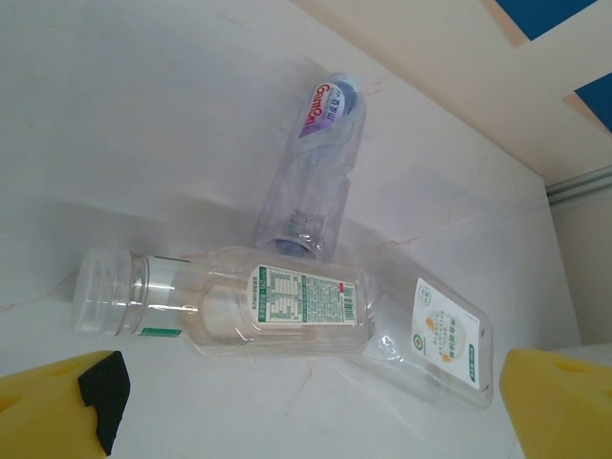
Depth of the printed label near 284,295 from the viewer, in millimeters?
The printed label near 284,295 sits about 202 mm away.
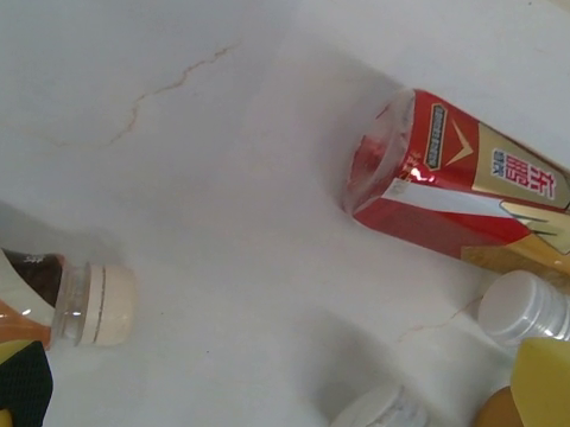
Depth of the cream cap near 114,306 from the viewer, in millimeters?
The cream cap near 114,306 sits about 178 mm away.
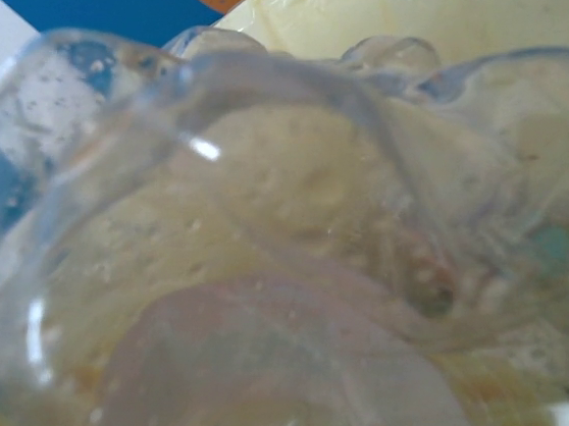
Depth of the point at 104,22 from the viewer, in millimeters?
The point at 104,22 sits about 405 mm away.
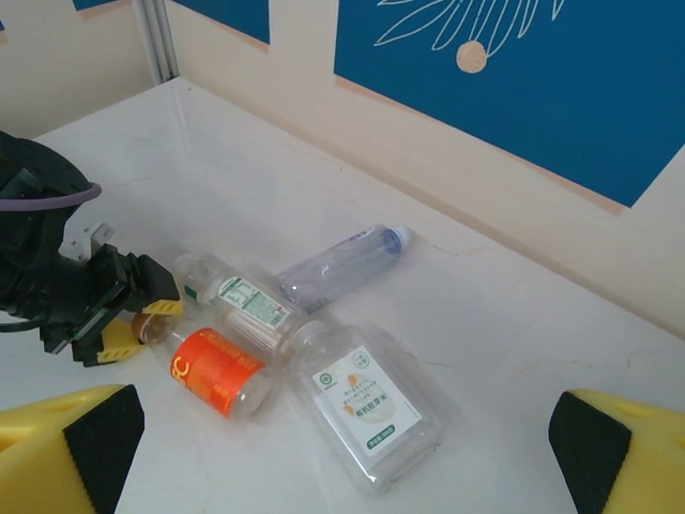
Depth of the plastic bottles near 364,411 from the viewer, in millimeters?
The plastic bottles near 364,411 sits about 367 mm away.
